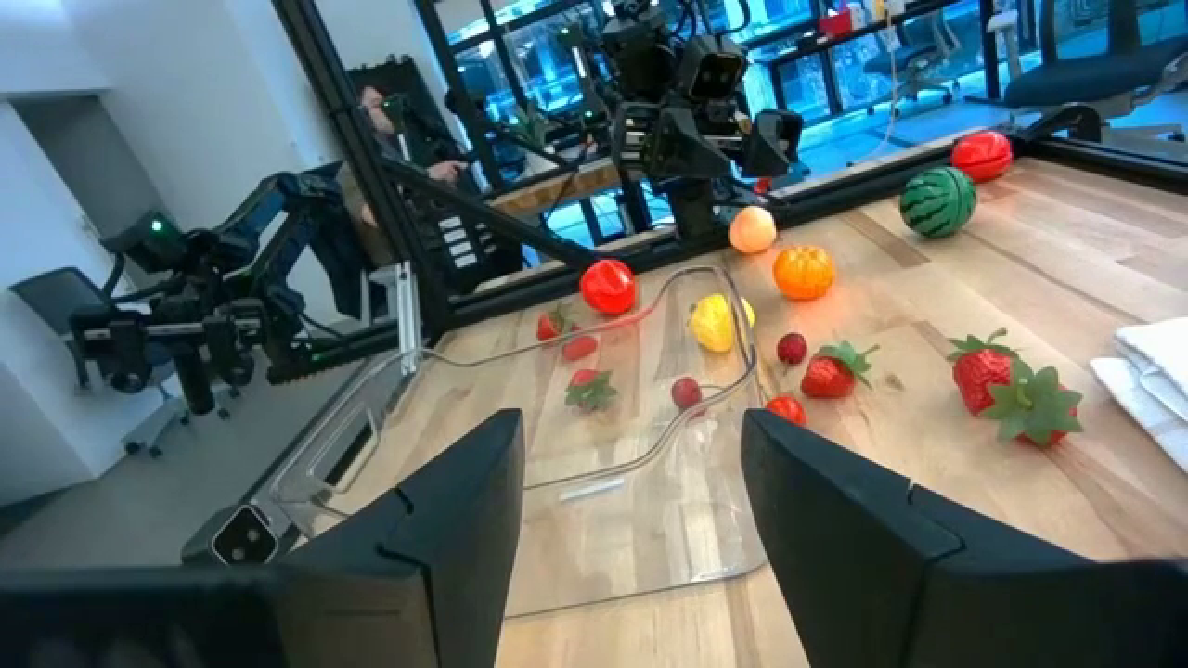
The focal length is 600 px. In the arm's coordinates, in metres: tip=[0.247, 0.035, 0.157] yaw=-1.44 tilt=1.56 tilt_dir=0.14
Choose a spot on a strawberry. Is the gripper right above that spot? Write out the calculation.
Strawberry: pixel (839, 364)
Spot straight below the gripper: below the picture
Offset right in the picture ~ 0.108 m
Offset up in the picture ~ 0.259 m
Picture right, in the arm's axes = (cos(yaw), sin(yaw)) = (cos(-1.44), sin(-1.44)) = (0.130, -0.991)
Picture up, in the arm's axes = (-sin(yaw), cos(yaw)) = (0.991, 0.130)
Move = offset right * picture right + offset up * picture up = 0.108 * (0.130, -0.991) + 0.259 * (0.991, 0.130) = (0.271, -0.073) m
New position = tip + move = (0.247, 0.035) + (0.271, -0.073) = (0.518, -0.038) m
Distance to move = sqrt(0.271**2 + (-0.073)**2) = 0.281 m
Lined up (within 0.02 m)? 0.281 >= 0.02, so no
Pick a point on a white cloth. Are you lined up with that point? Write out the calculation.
White cloth: pixel (1144, 377)
Spot straight below the gripper: below the picture
Offset right in the picture ~ 0.224 m
Offset up in the picture ~ 0.169 m
Picture right, in the arm's axes = (cos(yaw), sin(yaw)) = (cos(-1.44), sin(-1.44)) = (0.130, -0.991)
Picture up, in the arm's axes = (-sin(yaw), cos(yaw)) = (0.991, 0.130)
Move = offset right * picture right + offset up * picture up = 0.224 * (0.130, -0.991) + 0.169 * (0.991, 0.130) = (0.197, -0.200) m
New position = tip + move = (0.247, 0.035) + (0.197, -0.200) = (0.444, -0.165) m
Distance to move = sqrt(0.197**2 + (-0.200)**2) = 0.281 m
Lined up (within 0.02 m)? 0.281 >= 0.02, so no
